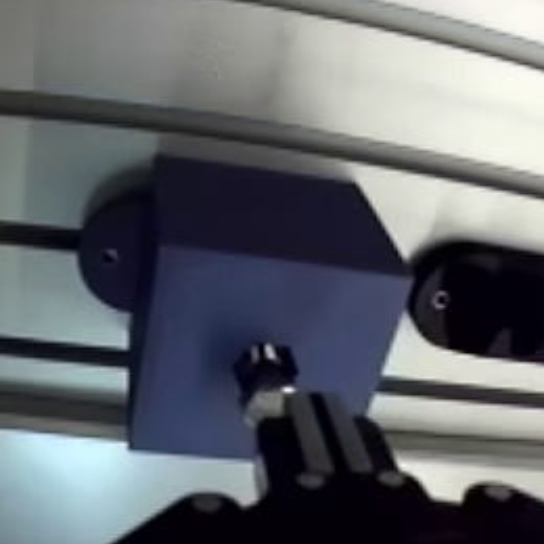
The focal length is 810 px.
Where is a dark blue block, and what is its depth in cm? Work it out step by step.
Position in the image: (281, 273)
Opposite edges: (142, 301), (391, 336)
Apparent size = √((391 − 142)² + (336 − 301)²) = 251 px
Real size ≈ 7.5 cm
Depth = focal length × real size ÷ apparent size = 810 × 7.5 ÷ 251 = 24.2 cm
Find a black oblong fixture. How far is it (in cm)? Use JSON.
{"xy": [511, 304], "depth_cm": 28.2}
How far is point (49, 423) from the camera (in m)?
0.328
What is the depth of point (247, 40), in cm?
25.2
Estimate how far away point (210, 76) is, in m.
0.259
